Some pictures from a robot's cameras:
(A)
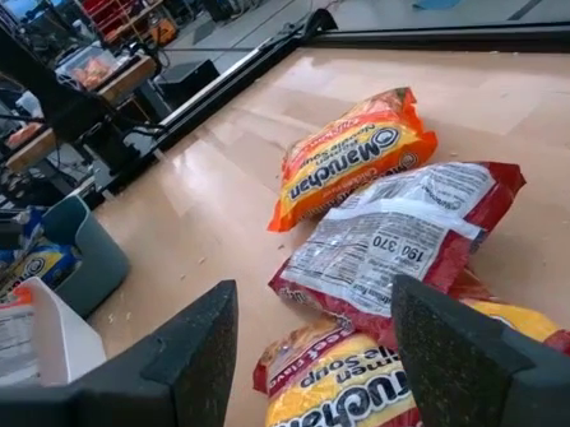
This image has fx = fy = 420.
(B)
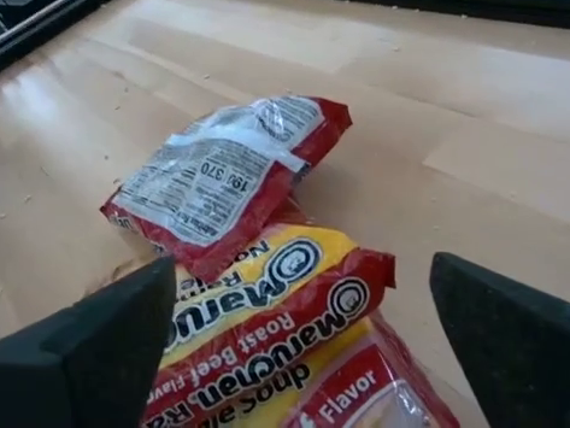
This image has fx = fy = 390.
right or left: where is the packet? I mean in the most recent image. left
